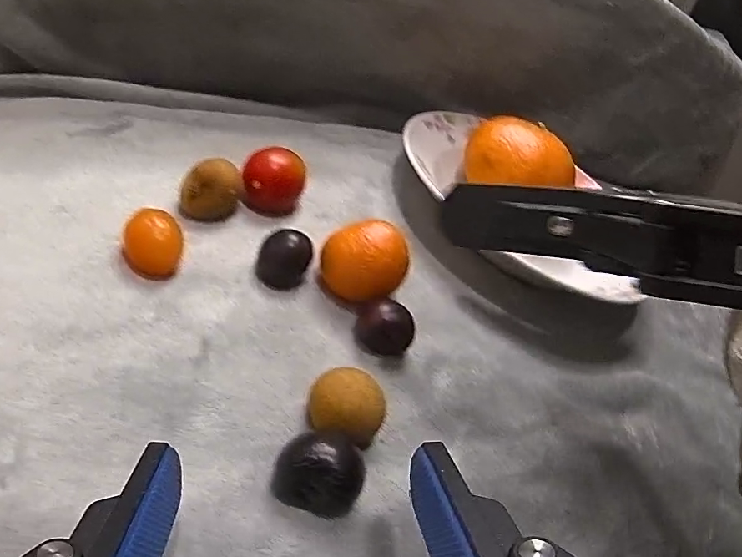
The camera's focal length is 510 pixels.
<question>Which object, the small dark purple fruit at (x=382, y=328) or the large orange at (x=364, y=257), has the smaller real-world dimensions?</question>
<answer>small dark purple fruit</answer>
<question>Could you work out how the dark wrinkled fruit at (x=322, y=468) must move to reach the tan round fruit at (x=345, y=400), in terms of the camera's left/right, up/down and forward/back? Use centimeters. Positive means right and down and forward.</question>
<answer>[0.8, -1.7, 1.8]</answer>
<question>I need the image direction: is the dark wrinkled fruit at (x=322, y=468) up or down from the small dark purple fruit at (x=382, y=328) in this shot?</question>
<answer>down</answer>
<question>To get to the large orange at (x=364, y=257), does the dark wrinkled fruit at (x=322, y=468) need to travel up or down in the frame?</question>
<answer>up</answer>
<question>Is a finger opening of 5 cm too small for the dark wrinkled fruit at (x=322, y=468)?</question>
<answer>Nope</answer>
